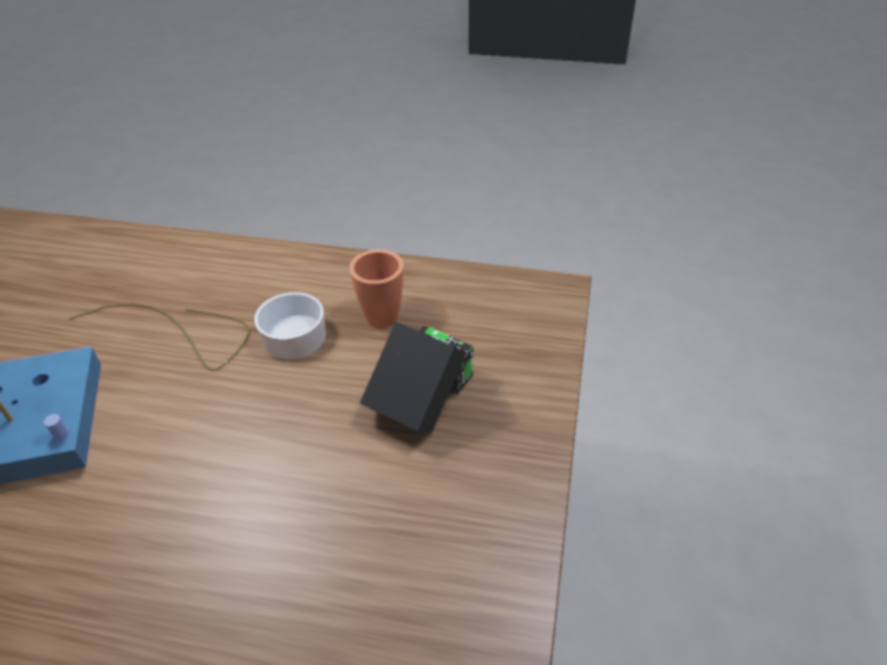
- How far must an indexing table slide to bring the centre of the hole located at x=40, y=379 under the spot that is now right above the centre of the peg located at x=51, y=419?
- 9.6 centimetres.
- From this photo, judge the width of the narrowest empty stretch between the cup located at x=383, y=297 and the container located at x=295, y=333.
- 4.3 centimetres.
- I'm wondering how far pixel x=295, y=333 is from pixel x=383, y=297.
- 12.7 centimetres.
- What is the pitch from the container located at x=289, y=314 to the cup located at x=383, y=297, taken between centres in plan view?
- 11.2 centimetres.
